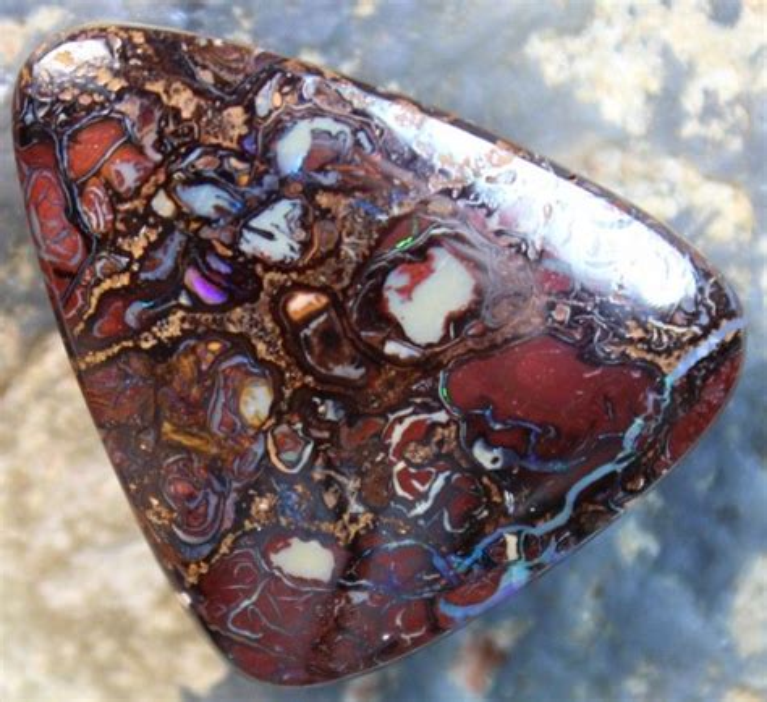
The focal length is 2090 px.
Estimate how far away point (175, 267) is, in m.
0.093
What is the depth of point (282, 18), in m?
0.103
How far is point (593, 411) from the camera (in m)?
0.093
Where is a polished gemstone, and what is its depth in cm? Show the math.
Position in the image: (351, 343)
Edge pixels: (15, 130), (623, 505)
Size in the image = sqrt((623 - 15)**2 + (505 - 130)**2) = 714 px
True size ~ 3.2 cm
Depth = focal length * true size / size in the image = 2090 * 3.2 / 714 = 9.4 cm
